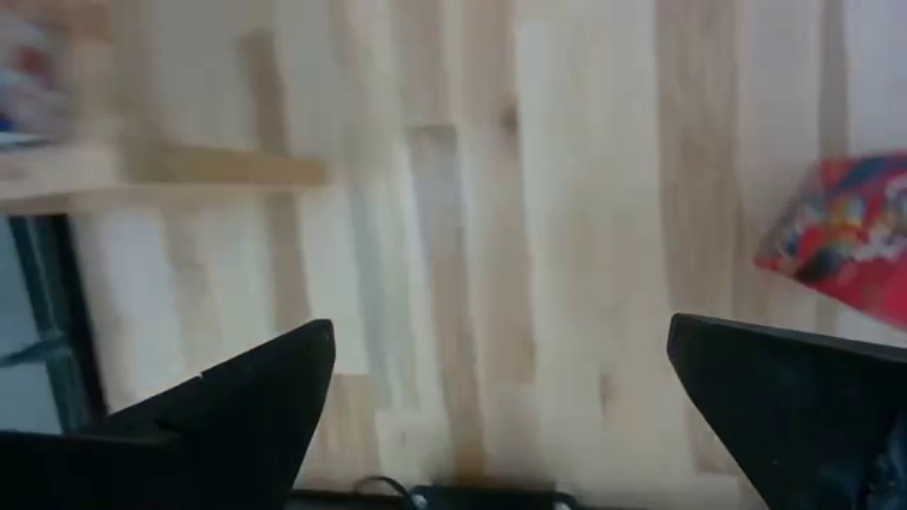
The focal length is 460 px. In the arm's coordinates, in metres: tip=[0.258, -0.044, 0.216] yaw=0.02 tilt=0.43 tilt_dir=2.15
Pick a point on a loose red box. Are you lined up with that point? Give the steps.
Loose red box: at (843, 233)
Spot straight below the gripper: (545, 292)
Offset right in the picture ≈ 0.145 m
Offset up in the picture ≈ 0.033 m
Picture right, in the arm's axes = (cos(yaw), sin(yaw)) = (cos(0.02), sin(0.02)) = (1.000, 0.020)
Picture up, in the arm's axes = (-sin(yaw), cos(yaw)) = (-0.020, 1.000)
Move = offset right * picture right + offset up * picture up = 0.145 * (1.000, 0.020) + 0.033 * (-0.020, 1.000) = (0.144, 0.036) m
New position = tip + move = (0.258, -0.044) + (0.144, 0.036) = (0.402, -0.008) m
Length of the move = sqrt(0.144^2 + 0.036^2) = 0.148 m
Lined up (within 0.02 m)? 0.148 >= 0.02, so no
